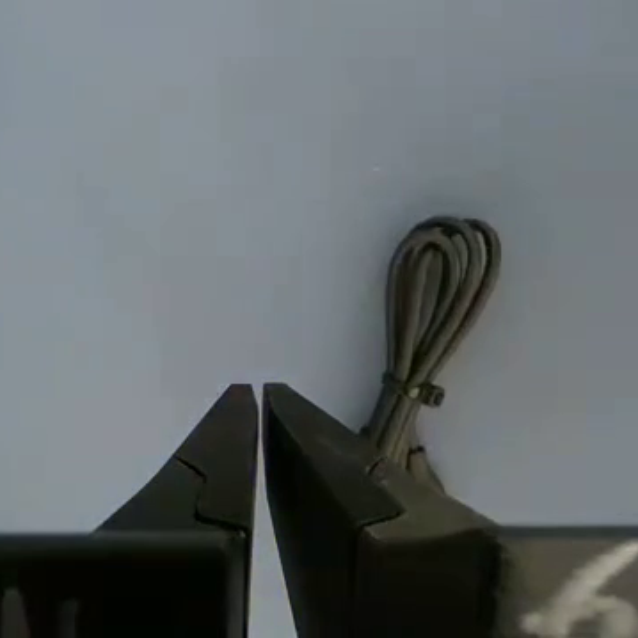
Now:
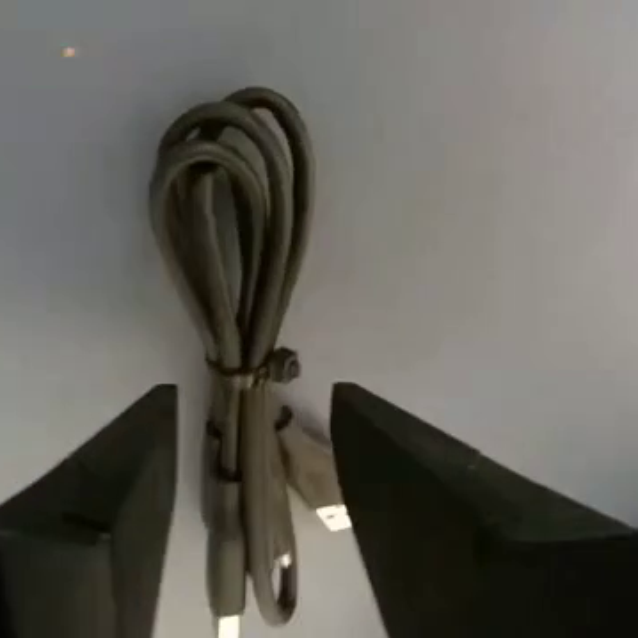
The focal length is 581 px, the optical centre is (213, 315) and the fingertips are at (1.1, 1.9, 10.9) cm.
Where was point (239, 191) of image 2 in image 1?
[446, 263]
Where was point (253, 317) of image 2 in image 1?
[427, 349]
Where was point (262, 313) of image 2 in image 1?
[433, 347]
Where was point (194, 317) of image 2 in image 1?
[392, 341]
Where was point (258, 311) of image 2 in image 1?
[431, 346]
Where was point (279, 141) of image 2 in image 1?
[481, 250]
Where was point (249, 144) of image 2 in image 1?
[463, 244]
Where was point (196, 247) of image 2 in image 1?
[407, 293]
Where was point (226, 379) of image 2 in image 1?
[394, 384]
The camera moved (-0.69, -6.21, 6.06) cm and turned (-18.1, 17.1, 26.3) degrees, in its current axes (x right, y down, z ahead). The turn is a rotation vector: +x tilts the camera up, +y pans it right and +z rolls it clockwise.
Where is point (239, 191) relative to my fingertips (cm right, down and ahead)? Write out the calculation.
Match in image 1: (446, 263)
Lens distortion: small
Corrected for the turn = (446, 263) rotated by (18.1, -17.1, -26.3) degrees = (188, 15)
Shift in y = 15 - 191 = -176 px
Pixels from centre = 15 - 315 = -300 px
Depth = (focal length * move down - pixels from centre * move ahead) / shift = (581 * (-6.21) - (-300) * 6.06) / (-176) = (-3608.01 - (-1818)) / (-176) = -1790.01 / (-176) = 10.2 cm
Right of the camera = (x - centre x) * depth / focal length = (239 - 213) * 10.2 / 581 = 0.5 cm
Down from the camera = (y - centre y) * depth / focal length = (191 - 315) * 10.2 / 581 = -2.2 cm
Offset = (right, down, depth) - fingertips = (0.5, -2.2, 10.2) - (1.1, 1.9, 10.9) = (-0.6, -4.1, -0.7) cm
Between the fingers? no
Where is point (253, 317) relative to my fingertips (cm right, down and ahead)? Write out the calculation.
Match in image 1: (427, 349)
Lens distortion: small
Corrected for the turn = (427, 349) rotated by (18.1, -17.1, -26.3) degrees = (206, 111)
Shift in y = 111 - 317 = -206 px
Pixels from centre = 111 - 315 = -204 px
Depth = (focal length * move down - pixels from centre * move ahead) / shift = (581 * (-6.21) - (-204) * 6.06) / (-206) = (-3608.01 - (-1236.24)) / (-206) = -2371.77 / (-206) = 11.5 cm
Right of the camera = (x - centre x) * depth / focal length = (253 - 213) * 11.5 / 581 = 0.8 cm
Down from the camera = (y - centre y) * depth / focal length = (317 - 315) * 11.5 / 581 = 0.0 cm
Offset = (right, down, depth) - fingertips = (0.8, 0.0, 11.5) - (1.1, 1.9, 10.9) = (-0.3, -1.9, 0.6) cm
Between the fingers? maybe
